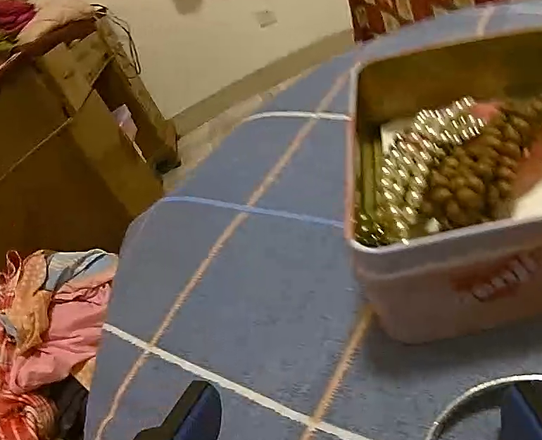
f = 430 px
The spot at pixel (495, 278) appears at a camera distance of 0.113 m.
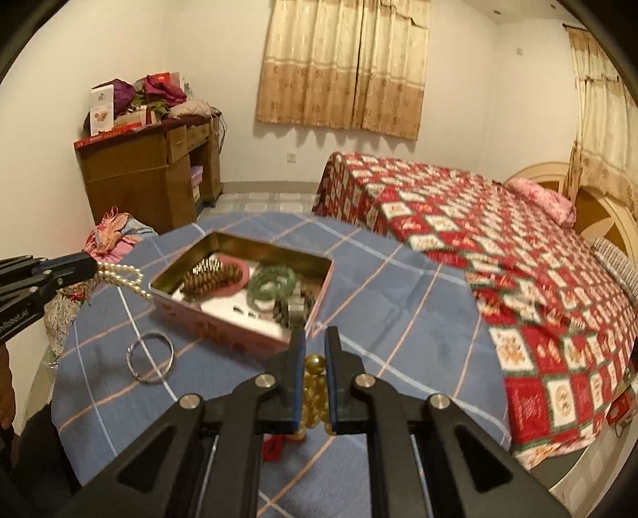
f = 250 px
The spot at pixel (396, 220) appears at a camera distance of 0.588 m.
